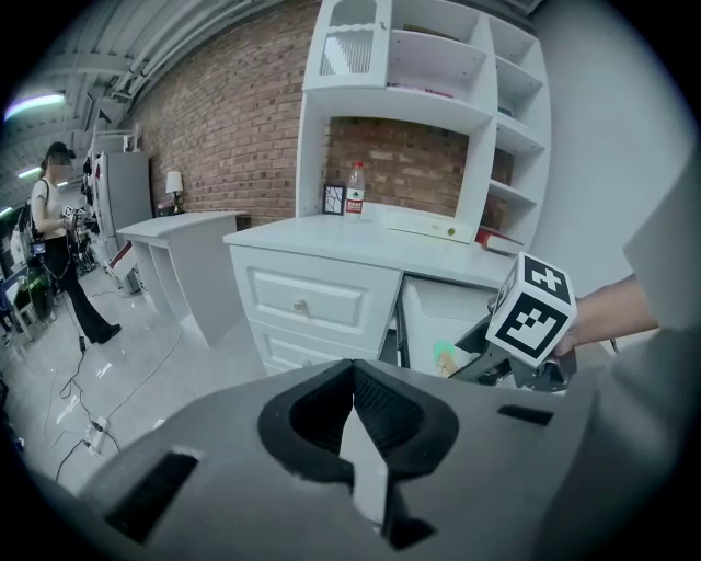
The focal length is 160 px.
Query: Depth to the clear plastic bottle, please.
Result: 55.4 cm
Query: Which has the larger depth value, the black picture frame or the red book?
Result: the black picture frame
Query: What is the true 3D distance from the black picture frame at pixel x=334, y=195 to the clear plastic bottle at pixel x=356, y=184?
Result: 25.1 cm
